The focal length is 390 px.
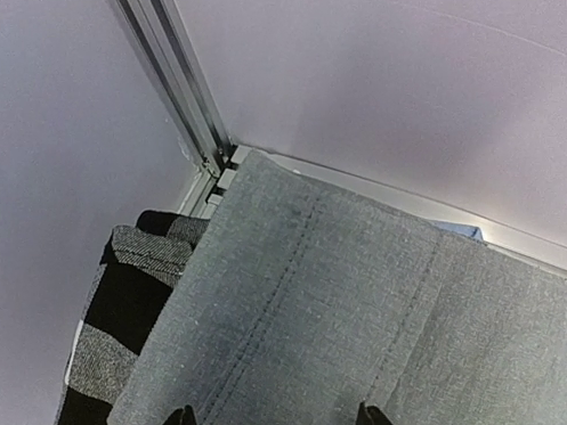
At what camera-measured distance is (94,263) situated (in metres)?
0.281

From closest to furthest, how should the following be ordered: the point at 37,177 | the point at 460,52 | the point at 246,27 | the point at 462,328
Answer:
the point at 462,328
the point at 460,52
the point at 37,177
the point at 246,27

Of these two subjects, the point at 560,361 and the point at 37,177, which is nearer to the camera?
the point at 560,361

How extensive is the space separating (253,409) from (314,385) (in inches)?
0.81

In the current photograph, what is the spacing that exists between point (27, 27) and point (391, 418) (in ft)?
0.869

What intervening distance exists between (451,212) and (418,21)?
7.04 inches

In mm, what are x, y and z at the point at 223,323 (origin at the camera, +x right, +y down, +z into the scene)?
(-20, 36, 122)

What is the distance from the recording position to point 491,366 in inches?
4.83

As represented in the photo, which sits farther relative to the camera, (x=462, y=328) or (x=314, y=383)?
(x=462, y=328)

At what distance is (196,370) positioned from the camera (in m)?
0.116

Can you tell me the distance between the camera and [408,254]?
129mm

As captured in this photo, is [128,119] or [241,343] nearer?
[241,343]

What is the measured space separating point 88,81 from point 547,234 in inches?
14.74

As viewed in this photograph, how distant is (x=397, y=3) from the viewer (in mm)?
178

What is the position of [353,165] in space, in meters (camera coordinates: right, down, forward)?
(0.060, -0.041, 0.329)

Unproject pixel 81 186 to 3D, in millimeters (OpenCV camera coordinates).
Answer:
(-146, -20, 252)

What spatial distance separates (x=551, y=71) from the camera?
163 mm

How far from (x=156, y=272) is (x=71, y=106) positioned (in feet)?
0.452

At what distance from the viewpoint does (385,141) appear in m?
0.283

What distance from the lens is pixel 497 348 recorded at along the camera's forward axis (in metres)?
0.126

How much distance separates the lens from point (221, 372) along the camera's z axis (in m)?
0.115

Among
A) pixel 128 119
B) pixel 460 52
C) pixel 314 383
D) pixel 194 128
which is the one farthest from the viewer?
pixel 194 128

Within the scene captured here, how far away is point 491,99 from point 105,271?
234 millimetres
